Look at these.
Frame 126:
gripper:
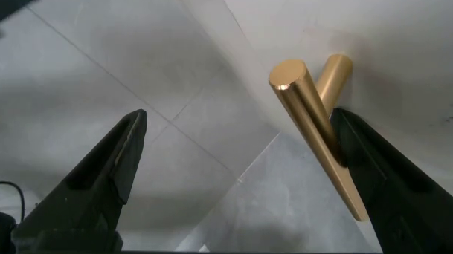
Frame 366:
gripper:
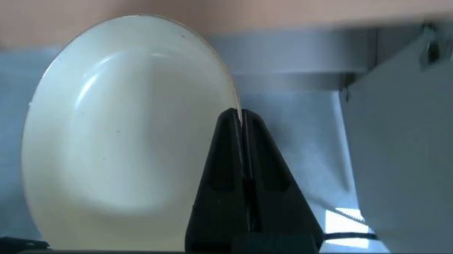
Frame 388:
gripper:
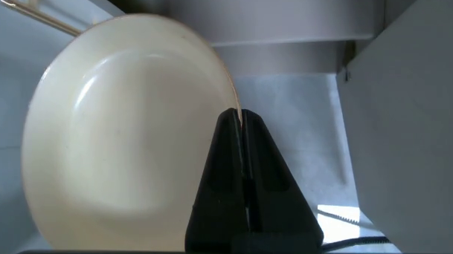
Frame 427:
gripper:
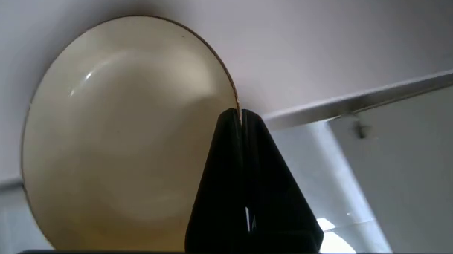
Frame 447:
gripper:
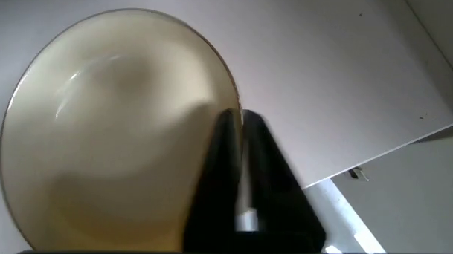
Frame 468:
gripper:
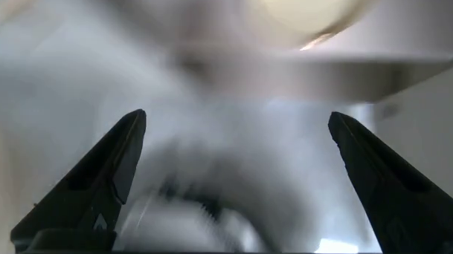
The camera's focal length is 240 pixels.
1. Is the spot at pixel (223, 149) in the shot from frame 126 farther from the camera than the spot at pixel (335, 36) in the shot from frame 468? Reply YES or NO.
YES
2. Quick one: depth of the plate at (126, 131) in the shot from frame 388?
17.9 centimetres
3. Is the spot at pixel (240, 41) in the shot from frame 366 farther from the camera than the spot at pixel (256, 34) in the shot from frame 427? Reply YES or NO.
YES
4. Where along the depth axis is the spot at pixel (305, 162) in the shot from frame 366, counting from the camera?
91.3 centimetres
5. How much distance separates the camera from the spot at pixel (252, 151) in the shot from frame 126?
83.2 centimetres
